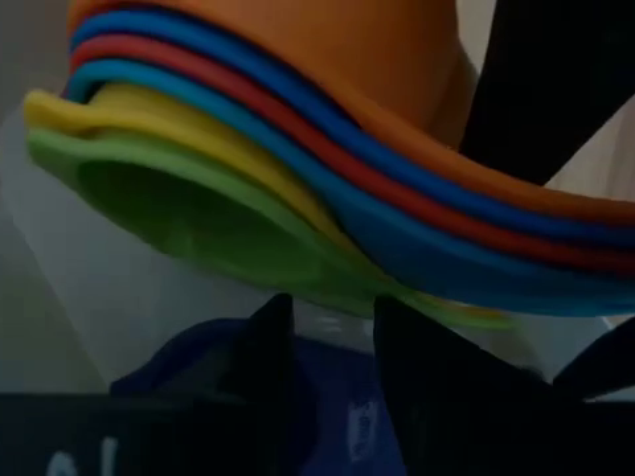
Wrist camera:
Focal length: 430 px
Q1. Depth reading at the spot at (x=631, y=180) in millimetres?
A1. 187 mm.

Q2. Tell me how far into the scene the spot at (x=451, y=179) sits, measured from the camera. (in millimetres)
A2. 73 mm.

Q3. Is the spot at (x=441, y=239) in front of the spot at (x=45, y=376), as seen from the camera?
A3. Yep.

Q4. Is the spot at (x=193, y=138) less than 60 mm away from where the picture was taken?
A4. Nope.

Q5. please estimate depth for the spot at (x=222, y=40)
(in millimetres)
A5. 69 mm.

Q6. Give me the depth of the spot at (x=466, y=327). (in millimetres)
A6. 148 mm.

